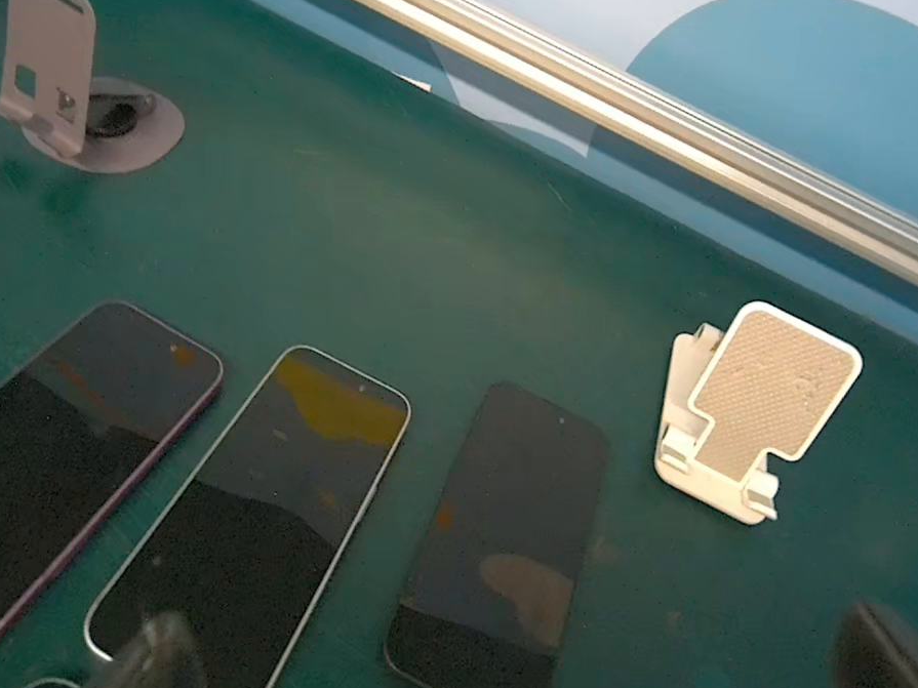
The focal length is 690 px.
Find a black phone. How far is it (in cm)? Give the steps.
Pixel: (488, 593)
Opposite edges: (430, 528), (576, 582)
Apparent size = sqrt((576 - 430)^2 + (582 - 528)^2) = 156 px
True size ≈ 7.2 cm
Distance = focal length * true size / apparent size = 690 * 7.2 / 156 = 31.8 cm
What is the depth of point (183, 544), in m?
0.279
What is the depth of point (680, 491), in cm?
37.9
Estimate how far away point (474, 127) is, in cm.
55.3
